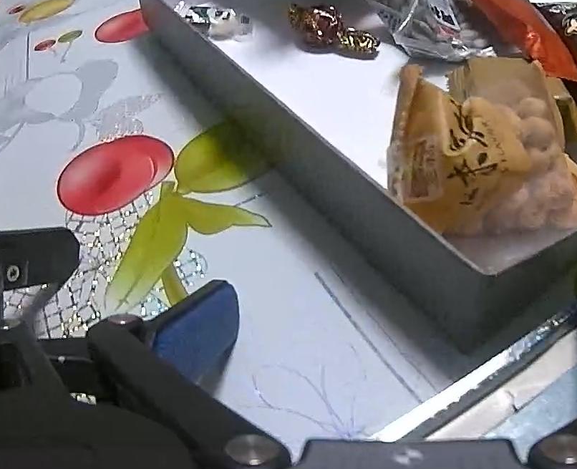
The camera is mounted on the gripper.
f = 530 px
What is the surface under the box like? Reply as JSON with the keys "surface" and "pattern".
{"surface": "table covering", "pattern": "red and green plant shapes"}
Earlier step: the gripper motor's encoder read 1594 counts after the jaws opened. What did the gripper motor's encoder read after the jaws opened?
1594 counts
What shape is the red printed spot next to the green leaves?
Oval
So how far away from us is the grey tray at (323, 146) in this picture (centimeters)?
The grey tray at (323, 146) sits about 16.3 cm away.
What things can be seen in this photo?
There are several wrapped snacks in an open box, a patterned tablecloth, and part of a black gripper.
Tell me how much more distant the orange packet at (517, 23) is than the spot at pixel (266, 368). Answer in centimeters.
Just about 6.4 cm.
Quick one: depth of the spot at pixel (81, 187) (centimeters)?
22.6 cm.
